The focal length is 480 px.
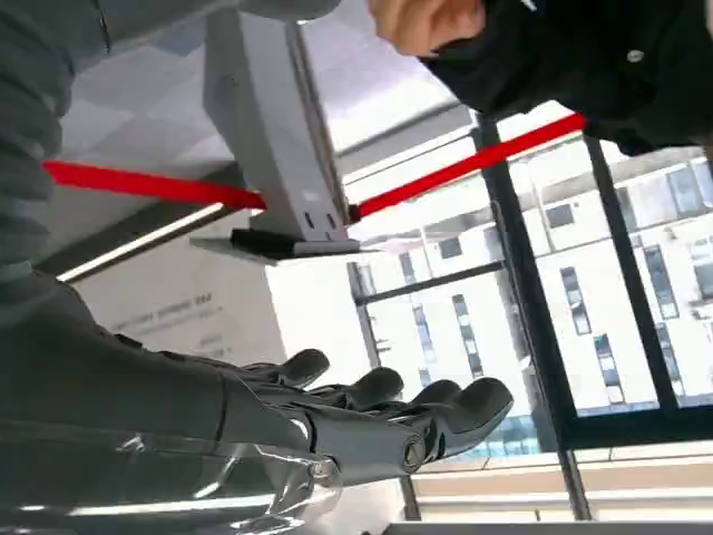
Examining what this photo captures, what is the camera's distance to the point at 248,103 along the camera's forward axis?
1340mm

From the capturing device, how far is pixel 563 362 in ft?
10.467

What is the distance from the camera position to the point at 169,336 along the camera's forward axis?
3610 millimetres

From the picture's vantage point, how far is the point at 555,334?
3.218 m

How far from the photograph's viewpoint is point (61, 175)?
89.3 cm

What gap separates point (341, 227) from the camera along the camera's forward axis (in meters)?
1.423

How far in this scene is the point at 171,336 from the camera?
3602mm

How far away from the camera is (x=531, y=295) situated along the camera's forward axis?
3273 mm
